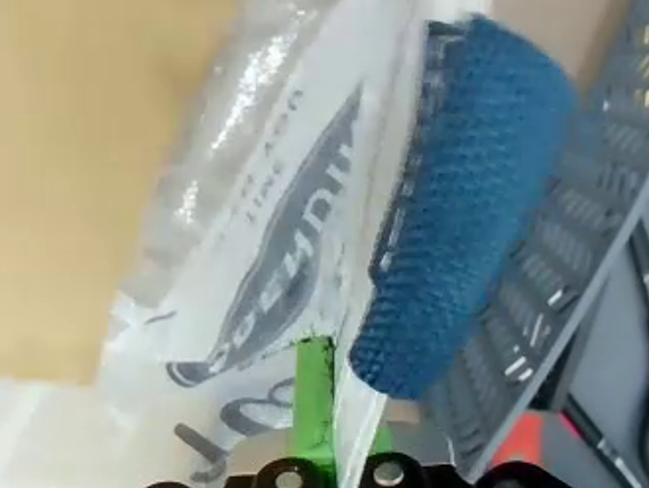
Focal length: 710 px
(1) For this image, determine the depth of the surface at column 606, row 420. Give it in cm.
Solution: about 37.8 centimeters
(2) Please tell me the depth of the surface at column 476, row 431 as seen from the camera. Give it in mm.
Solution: about 283 millimeters
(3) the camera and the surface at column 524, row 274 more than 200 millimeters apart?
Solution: yes
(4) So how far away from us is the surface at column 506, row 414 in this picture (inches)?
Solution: about 10.4 inches
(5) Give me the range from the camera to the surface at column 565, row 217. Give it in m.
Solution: about 0.305 meters
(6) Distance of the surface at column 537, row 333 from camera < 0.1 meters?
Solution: no
